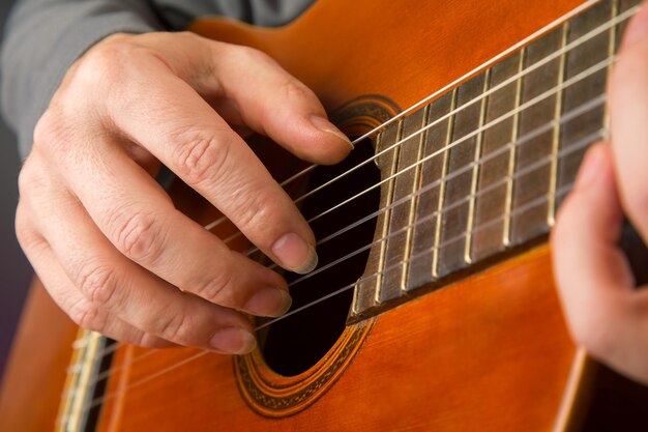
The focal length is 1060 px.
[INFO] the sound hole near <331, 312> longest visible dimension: 86 millimetres
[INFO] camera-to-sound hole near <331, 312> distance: 374 millimetres
